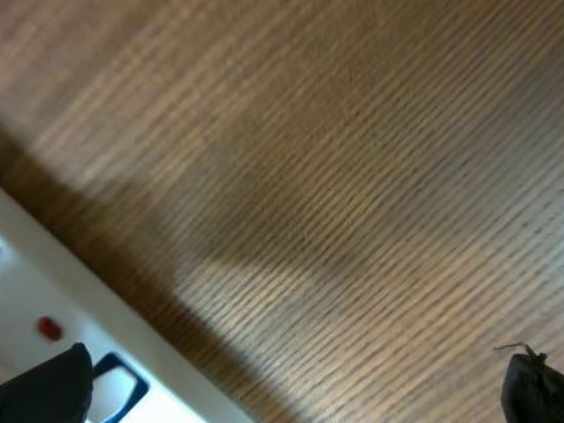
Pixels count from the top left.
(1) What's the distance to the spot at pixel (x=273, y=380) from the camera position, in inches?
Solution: 5.4 inches
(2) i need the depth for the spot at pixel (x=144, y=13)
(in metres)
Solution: 0.120 metres
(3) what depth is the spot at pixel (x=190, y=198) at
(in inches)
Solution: 5.1 inches
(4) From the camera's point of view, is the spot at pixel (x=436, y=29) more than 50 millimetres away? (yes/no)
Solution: yes
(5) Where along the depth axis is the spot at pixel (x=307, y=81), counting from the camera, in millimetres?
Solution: 120 millimetres
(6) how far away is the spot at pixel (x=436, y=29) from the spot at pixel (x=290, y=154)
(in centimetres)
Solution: 5.3 centimetres
